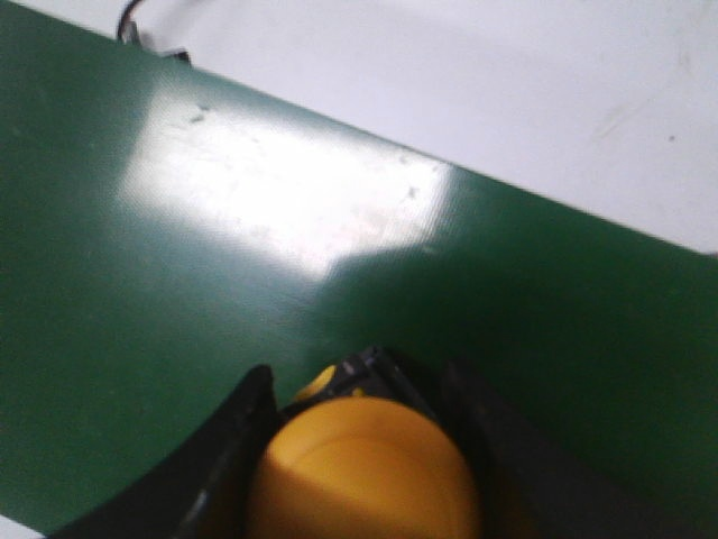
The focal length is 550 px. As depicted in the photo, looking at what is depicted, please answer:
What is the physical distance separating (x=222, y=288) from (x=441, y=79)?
13.4 centimetres

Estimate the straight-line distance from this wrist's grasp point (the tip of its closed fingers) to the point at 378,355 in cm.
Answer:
3.1

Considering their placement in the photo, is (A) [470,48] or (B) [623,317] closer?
(B) [623,317]

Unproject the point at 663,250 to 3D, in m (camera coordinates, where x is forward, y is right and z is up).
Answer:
(0.162, 0.088, 0.002)

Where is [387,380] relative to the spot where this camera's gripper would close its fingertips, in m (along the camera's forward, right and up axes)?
(0.021, 0.006, 0.001)

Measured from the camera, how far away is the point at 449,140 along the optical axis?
233 millimetres

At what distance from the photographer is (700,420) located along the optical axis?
0.519 feet

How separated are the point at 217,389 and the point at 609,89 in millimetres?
197

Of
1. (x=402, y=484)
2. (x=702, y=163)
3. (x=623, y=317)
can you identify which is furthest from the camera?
(x=702, y=163)

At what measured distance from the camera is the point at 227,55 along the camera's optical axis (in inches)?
9.36

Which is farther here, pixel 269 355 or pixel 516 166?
pixel 516 166

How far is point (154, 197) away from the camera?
172 mm

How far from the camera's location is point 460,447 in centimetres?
10.0

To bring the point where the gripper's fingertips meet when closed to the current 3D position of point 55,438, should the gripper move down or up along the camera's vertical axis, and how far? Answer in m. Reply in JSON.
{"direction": "down", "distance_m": 0.023}

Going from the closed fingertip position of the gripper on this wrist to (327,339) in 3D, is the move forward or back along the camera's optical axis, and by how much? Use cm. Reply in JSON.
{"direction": "forward", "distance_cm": 4.9}

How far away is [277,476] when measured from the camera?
0.09 metres

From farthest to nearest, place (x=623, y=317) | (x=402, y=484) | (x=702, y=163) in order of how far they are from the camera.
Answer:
(x=702, y=163) → (x=623, y=317) → (x=402, y=484)

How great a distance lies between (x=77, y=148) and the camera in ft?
0.57

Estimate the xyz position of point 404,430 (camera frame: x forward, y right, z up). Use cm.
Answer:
(9.0, 0.7, -2.8)

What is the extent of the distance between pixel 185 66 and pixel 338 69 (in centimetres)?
8.1

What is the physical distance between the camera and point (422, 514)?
80mm

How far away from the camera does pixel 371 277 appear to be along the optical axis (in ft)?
0.55

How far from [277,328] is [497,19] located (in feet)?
0.55

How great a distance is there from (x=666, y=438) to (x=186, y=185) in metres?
0.16

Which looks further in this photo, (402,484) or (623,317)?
(623,317)

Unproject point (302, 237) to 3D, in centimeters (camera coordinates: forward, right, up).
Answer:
(16.9, -1.8, 0.6)

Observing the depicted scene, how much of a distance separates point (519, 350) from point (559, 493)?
9.6 cm
